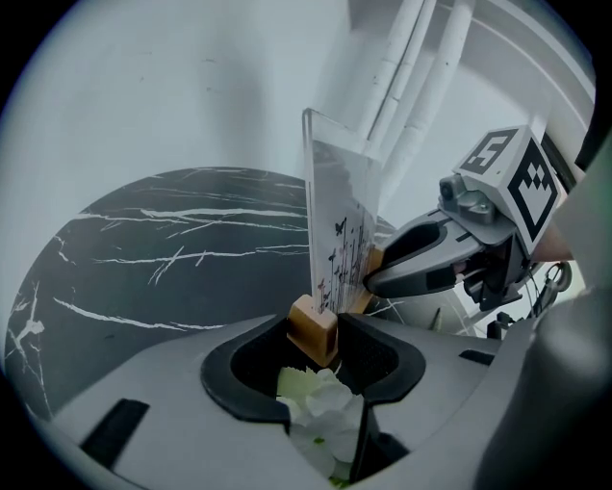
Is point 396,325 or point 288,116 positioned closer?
point 396,325

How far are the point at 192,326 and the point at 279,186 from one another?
0.325m

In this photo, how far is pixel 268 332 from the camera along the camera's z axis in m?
0.072

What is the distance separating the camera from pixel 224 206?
0.221 meters

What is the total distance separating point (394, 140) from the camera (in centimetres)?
41.0

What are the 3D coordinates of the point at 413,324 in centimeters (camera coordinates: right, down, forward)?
(14.0, 10.5, 15.0)

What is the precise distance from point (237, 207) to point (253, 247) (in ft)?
0.322

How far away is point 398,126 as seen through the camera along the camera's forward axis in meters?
0.378

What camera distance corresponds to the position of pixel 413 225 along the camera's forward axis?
0.440 feet

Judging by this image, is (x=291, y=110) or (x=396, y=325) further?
(x=291, y=110)

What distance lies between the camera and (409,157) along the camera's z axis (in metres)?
0.408

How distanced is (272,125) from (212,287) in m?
0.580

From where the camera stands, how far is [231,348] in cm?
5.0

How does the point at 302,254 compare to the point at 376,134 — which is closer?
the point at 302,254

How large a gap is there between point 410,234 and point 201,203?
0.301 meters

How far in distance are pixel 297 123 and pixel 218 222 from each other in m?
0.616

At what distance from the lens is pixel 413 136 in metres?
0.359

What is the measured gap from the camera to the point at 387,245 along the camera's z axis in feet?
0.480

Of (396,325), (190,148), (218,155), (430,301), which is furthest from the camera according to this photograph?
(218,155)

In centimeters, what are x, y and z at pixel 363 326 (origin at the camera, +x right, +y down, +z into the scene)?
(3.2, 4.5, 7.1)

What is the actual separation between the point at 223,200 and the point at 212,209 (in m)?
0.033

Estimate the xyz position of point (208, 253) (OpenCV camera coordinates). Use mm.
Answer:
(-112, 10, 150)

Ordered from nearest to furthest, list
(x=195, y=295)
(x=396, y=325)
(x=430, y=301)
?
(x=396, y=325) → (x=195, y=295) → (x=430, y=301)
